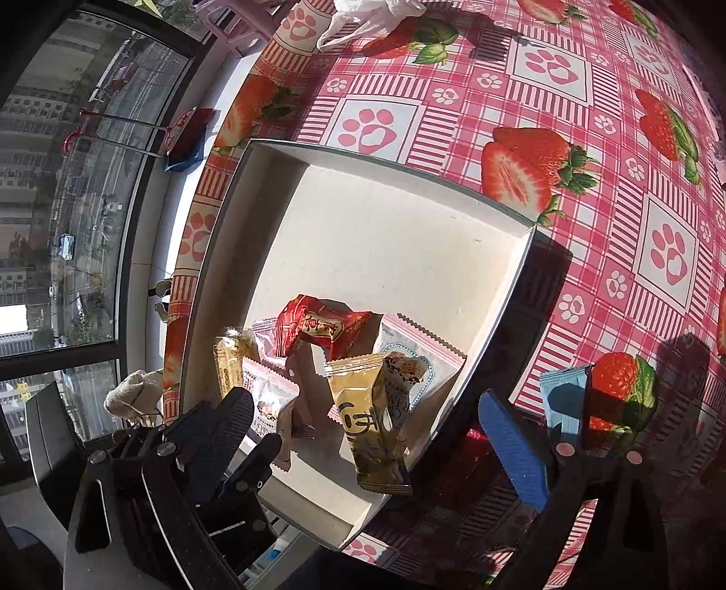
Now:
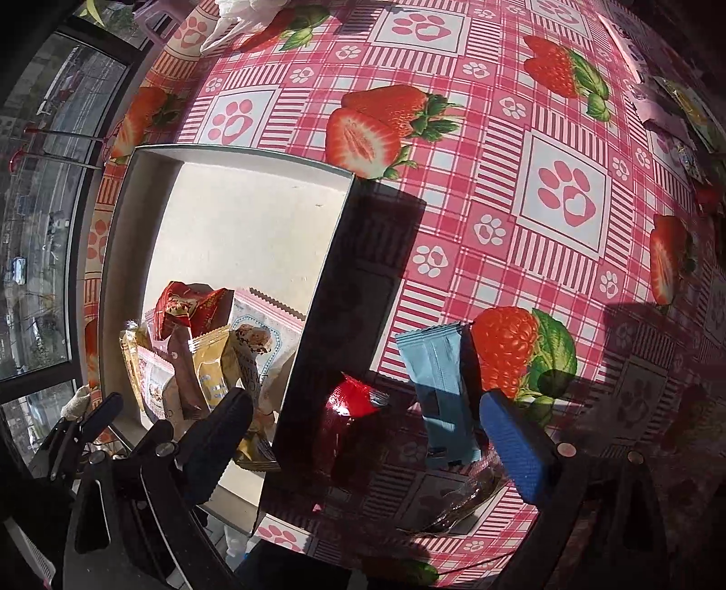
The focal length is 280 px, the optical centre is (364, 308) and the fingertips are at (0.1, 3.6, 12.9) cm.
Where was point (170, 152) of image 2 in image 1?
[294, 151]
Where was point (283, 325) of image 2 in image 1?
[436, 356]
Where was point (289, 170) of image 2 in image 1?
[447, 198]
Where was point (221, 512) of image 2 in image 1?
[308, 526]
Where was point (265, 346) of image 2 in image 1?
[417, 376]
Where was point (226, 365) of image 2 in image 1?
[376, 394]
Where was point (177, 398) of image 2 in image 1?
[289, 416]
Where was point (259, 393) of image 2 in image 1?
[404, 421]
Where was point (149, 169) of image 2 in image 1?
[263, 165]
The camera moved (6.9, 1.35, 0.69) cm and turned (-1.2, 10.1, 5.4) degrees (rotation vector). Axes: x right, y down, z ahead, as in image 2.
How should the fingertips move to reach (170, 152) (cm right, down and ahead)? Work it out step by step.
Same point in image 1: (294, 151)
Lens distortion: too large to triangulate
Depth ≈ 16.0 cm
Right of the camera ≈ -15.8 cm
Down from the camera ≈ -12.7 cm
From the fingertips = (right, down, depth) - fingertips = (-15.8, -12.7, 16.0) - (0.1, 3.6, 12.9) = (-15.9, -16.3, 3.1) cm
Would the fingertips close on that exact spot? no
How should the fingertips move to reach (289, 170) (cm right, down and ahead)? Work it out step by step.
Same point in image 1: (447, 198)
Lens distortion: too large to triangulate
Depth ≈ 15.5 cm
Right of the camera ≈ -4.7 cm
Down from the camera ≈ -8.6 cm
From the fingertips = (right, down, depth) - fingertips = (-4.7, -8.6, 15.5) - (0.1, 3.6, 12.9) = (-4.8, -12.2, 2.6) cm
Would the fingertips close on that exact spot? no
